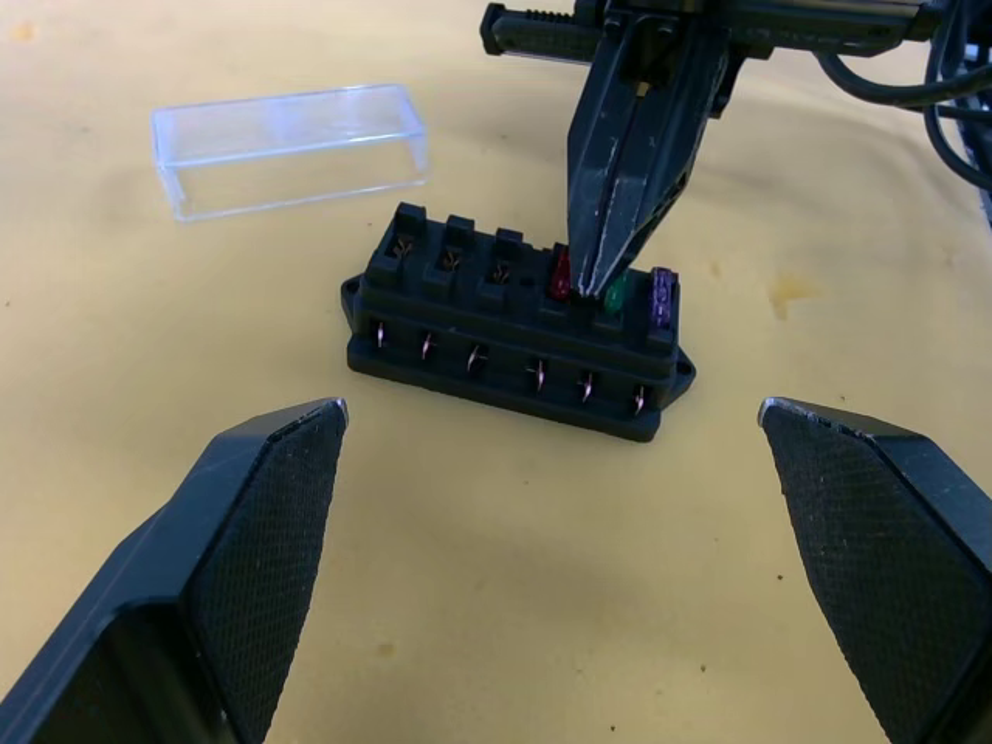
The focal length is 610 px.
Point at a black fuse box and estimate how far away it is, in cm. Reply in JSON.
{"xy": [453, 313], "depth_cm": 17.5}
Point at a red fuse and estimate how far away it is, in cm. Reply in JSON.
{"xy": [560, 287], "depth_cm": 17.3}
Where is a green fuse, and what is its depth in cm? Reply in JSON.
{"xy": [614, 301], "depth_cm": 17.1}
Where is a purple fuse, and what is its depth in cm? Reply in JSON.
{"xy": [662, 279], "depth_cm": 17.8}
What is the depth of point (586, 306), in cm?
17.4
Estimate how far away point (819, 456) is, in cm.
8.7
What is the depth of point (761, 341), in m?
0.217
